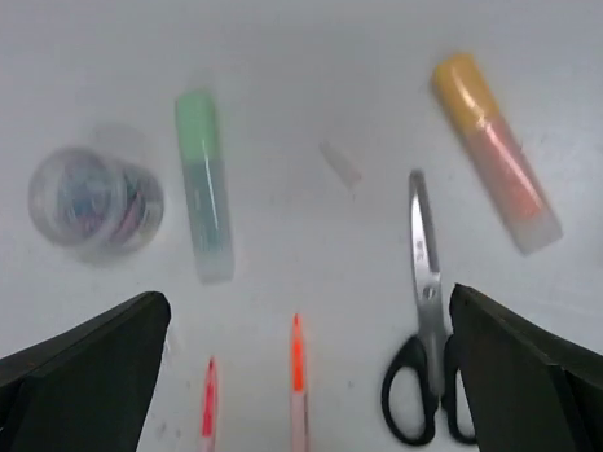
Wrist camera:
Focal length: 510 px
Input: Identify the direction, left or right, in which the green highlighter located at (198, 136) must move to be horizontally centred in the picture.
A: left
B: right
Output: B
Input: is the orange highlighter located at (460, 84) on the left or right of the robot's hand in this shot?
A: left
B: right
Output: B
